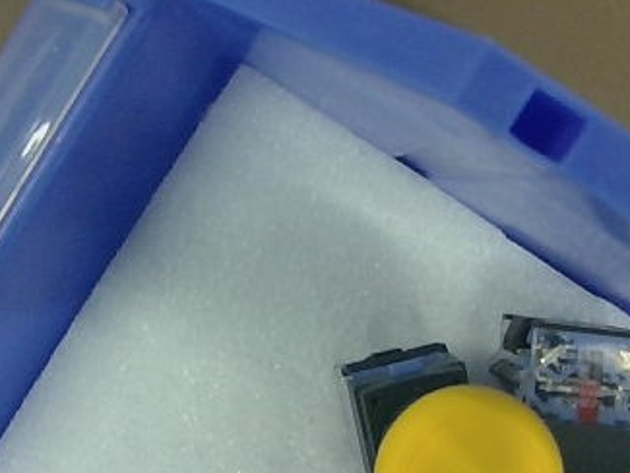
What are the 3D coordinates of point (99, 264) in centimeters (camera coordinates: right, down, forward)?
(-5.9, 0.8, 24.5)

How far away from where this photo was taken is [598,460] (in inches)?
9.25

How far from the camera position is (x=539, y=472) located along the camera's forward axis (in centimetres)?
18.6

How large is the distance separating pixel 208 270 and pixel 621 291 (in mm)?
108

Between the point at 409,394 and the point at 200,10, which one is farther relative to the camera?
the point at 409,394

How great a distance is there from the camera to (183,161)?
24.9cm

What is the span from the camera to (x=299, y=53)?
17.5 centimetres

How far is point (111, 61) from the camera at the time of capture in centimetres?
19.7

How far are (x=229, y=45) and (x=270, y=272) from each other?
64 millimetres

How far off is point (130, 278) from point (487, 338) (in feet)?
0.33

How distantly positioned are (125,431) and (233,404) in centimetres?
3.1

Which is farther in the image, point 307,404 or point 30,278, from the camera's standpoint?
point 307,404

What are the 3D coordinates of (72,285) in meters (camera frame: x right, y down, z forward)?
(-0.065, 0.013, 0.239)

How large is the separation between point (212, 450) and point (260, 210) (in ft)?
0.22

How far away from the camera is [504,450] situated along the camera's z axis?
0.18 meters

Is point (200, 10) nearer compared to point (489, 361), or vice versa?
point (200, 10)

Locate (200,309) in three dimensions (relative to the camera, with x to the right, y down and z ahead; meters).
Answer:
(-0.032, 0.020, 0.248)

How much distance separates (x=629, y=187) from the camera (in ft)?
0.48

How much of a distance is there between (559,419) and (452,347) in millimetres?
35

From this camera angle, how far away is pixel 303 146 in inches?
9.76

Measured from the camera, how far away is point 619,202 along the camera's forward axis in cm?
14.6
